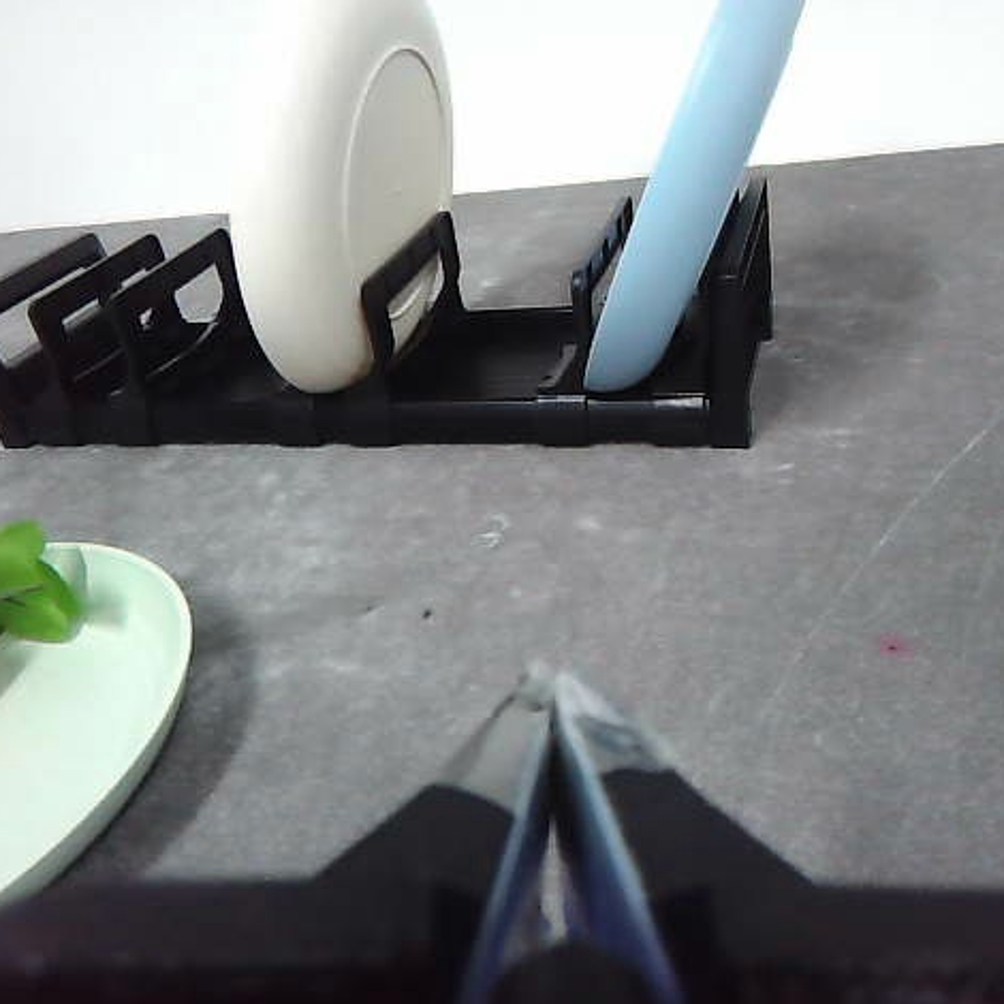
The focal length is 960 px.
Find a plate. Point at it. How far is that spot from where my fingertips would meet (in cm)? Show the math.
Where the fingertips would meet: pixel (554, 695), depth ≈ 13.4 cm
Plate: pixel (744, 52), depth ≈ 29.8 cm
Ahead = object depth - fingertip depth = 29.8 - 13.4 = 16.4 cm
Right of the fingertips ≈ 5.8 cm
Down from the fingertips ≈ -16.7 cm
Straight-line distance = √(ahead² + right² + down²) = √(16.4² + 5.8² + (-16.7)²) = 24.1 cm
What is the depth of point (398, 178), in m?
0.43
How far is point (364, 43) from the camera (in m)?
0.37
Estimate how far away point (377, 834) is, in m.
0.09
